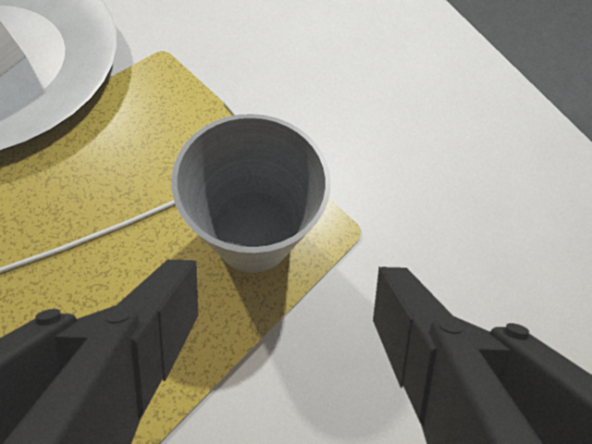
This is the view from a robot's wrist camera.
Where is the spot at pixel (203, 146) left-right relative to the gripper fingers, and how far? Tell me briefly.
5.2 cm to the left, more or less.

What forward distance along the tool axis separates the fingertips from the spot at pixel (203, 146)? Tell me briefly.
Estimated 10.5 cm.

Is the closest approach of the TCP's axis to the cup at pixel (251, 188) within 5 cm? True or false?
true

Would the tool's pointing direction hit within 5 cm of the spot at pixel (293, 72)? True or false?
false

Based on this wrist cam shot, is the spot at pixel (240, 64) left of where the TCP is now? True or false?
true

